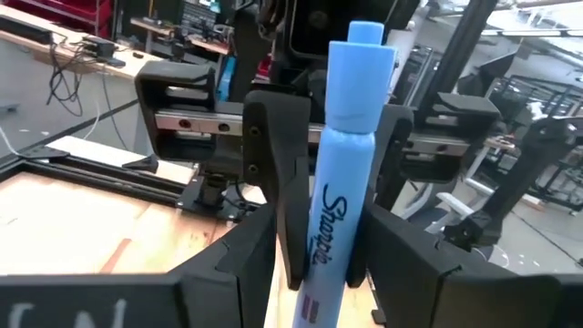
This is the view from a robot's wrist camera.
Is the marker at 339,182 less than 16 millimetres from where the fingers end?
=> no
